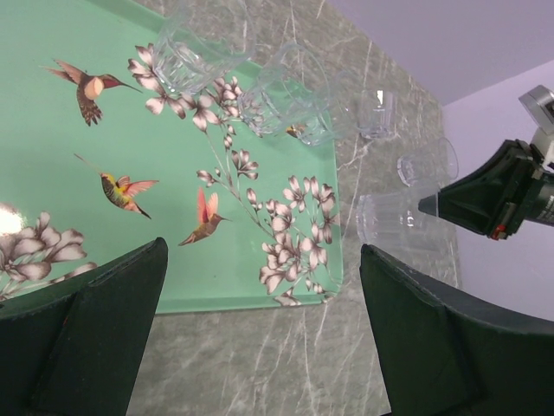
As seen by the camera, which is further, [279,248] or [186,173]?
[279,248]

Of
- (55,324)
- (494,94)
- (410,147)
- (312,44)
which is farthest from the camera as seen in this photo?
(494,94)

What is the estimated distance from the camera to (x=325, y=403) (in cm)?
43.4

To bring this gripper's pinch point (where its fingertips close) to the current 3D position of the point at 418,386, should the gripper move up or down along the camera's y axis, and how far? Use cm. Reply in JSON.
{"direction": "down", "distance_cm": 2.8}

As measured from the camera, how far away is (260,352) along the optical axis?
385 mm

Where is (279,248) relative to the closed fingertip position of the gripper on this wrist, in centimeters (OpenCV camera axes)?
(1.0, 3.0, 27.7)

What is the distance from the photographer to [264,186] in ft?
1.41

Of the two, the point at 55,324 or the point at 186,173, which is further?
the point at 186,173

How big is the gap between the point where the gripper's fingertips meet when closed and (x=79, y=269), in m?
0.21

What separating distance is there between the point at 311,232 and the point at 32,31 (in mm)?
367

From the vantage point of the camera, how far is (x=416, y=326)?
0.289 ft

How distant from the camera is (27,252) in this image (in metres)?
0.26

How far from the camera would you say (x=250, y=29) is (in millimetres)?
476

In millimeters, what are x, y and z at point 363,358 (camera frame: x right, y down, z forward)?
(131, 220, 500)

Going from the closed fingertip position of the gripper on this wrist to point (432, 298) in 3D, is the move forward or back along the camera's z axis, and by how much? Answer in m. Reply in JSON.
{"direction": "back", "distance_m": 0.064}

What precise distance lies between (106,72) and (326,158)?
1.030 feet

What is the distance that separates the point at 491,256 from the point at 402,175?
0.31 metres

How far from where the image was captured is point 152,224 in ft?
1.07

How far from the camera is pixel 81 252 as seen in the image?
0.28m

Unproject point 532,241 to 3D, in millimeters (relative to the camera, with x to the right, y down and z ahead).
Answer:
(554, 67, 723)

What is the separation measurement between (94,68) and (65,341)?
0.32 meters

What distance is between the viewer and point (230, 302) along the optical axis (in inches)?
14.22

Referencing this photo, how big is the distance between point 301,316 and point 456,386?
0.38 metres

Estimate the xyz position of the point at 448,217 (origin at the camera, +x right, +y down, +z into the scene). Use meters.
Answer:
(0.209, 0.009, 0.407)

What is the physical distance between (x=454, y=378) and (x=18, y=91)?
348 millimetres

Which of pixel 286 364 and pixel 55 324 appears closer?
pixel 55 324

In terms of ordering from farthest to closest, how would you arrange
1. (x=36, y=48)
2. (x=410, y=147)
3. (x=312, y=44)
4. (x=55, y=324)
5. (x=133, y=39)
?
(x=410, y=147) > (x=312, y=44) > (x=133, y=39) > (x=36, y=48) > (x=55, y=324)
